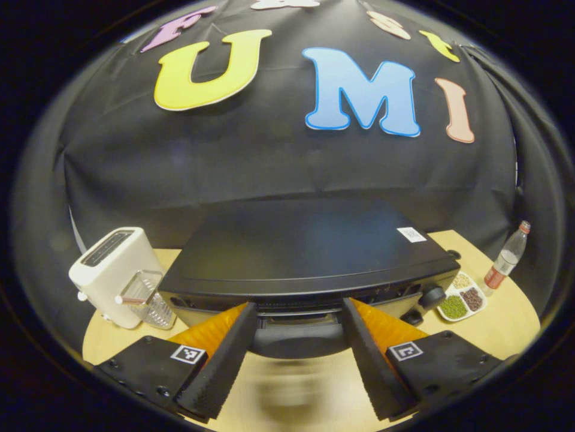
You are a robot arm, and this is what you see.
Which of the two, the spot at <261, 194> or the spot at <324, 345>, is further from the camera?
The spot at <261, 194>
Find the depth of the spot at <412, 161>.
45.0 centimetres
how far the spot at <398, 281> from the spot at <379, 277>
2.0 centimetres
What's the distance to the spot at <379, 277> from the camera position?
15.8 centimetres
